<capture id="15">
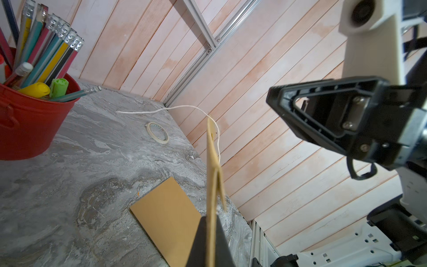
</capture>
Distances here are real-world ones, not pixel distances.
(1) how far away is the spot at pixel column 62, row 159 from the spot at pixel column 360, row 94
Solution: Approximately 16.3 in.
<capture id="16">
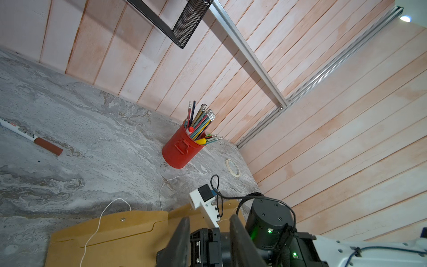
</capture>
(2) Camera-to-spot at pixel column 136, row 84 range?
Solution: Approximately 20.3 in.
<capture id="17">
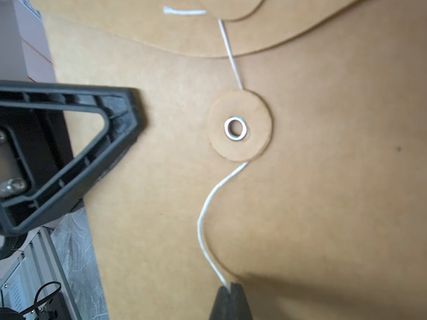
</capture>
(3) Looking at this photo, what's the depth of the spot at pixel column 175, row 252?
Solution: Approximately 3.9 in.
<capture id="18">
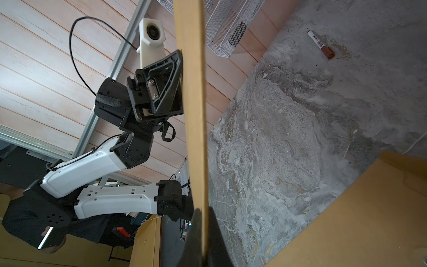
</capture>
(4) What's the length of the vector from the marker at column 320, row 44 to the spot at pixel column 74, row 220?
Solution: Approximately 28.1 in.
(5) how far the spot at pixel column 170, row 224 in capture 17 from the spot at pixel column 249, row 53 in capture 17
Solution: Approximately 2.7 in.
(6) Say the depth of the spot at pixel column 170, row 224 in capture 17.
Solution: Approximately 3.9 in.
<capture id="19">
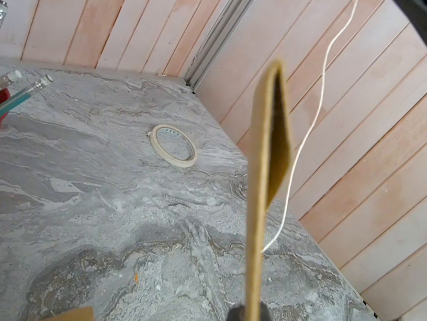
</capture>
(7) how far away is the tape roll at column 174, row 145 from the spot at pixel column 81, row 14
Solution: Approximately 10.2 in.
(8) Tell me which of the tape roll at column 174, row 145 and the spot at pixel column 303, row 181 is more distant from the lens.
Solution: The spot at pixel column 303, row 181.
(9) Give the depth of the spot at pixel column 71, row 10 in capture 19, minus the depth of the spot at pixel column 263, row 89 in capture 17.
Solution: 18.3 in.
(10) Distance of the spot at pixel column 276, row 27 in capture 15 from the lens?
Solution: Approximately 25.9 in.
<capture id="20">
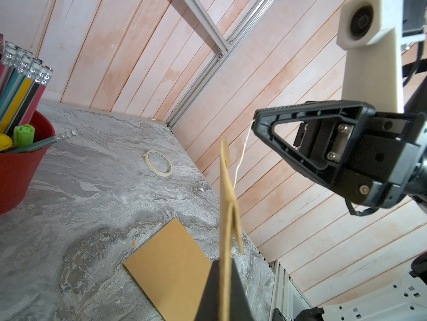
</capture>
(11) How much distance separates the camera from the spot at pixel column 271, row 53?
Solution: Approximately 26.0 in.
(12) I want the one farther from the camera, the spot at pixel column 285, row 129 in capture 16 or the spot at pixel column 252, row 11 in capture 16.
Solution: The spot at pixel column 285, row 129 in capture 16.
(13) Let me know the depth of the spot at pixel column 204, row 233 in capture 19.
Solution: Approximately 19.4 in.
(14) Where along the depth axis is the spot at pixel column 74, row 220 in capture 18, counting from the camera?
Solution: Approximately 14.2 in.
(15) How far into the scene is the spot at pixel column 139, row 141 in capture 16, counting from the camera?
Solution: Approximately 16.9 in.
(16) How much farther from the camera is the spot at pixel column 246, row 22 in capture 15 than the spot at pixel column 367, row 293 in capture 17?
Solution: 24.5 in.
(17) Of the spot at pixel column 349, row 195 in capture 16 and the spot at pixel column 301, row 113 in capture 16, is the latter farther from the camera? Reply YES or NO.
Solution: YES.
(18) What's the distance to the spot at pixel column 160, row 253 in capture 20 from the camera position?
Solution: Approximately 14.4 in.
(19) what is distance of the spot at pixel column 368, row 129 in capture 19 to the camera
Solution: Approximately 25.8 in.
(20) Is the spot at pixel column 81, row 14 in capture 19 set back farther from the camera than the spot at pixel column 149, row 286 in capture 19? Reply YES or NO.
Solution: YES.
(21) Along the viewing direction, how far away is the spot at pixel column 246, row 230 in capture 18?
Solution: Approximately 12.6 in.
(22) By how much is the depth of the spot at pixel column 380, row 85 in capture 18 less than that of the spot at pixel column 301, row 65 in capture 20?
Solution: 15.4 in.
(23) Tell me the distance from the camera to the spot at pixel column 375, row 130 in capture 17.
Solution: Approximately 2.5 in.
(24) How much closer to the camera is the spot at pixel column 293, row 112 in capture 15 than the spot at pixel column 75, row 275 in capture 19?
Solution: 8.9 in.
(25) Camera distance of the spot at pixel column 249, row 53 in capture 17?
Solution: Approximately 2.9 in.
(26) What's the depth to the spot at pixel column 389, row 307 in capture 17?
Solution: Approximately 2.7 in.
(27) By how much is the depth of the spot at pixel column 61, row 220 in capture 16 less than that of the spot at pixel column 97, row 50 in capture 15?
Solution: 8.1 in.
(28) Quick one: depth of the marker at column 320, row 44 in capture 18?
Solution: Approximately 14.1 in.
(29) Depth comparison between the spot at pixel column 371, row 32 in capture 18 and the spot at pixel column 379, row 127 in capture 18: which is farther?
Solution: The spot at pixel column 371, row 32 in capture 18.
